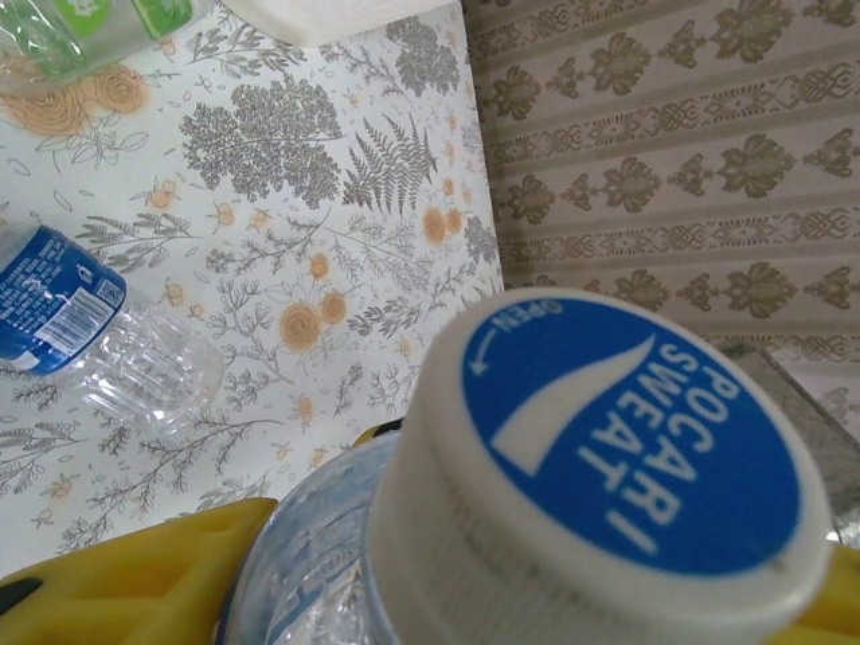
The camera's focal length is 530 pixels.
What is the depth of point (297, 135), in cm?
42.9
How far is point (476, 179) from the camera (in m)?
0.65
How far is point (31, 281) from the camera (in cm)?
23.0
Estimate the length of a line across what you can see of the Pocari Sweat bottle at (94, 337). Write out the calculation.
Real span: about 6.7 cm
Edge pixels: (67, 391), (124, 280)
Apparent span = sqrt((124 - 67)^2 + (391 - 280)^2) = 125 px
